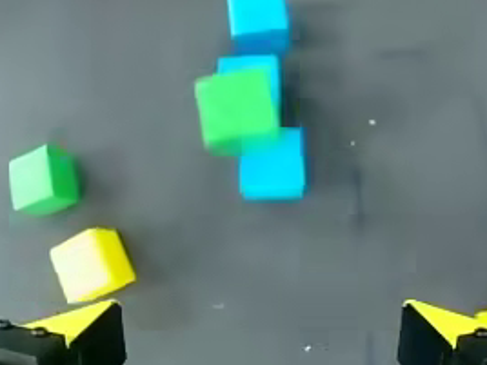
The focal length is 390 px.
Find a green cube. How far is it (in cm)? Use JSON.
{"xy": [237, 108], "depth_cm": 15.3}
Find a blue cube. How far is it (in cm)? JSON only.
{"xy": [273, 167], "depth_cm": 17.7}
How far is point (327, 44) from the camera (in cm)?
22.1
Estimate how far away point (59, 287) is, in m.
0.200
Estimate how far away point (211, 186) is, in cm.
20.8
